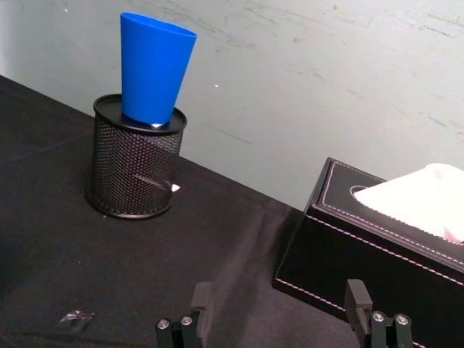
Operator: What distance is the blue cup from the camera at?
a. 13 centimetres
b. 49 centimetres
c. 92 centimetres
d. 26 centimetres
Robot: d
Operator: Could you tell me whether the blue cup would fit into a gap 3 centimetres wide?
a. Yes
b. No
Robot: b
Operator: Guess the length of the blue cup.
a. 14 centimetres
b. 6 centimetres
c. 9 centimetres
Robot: c
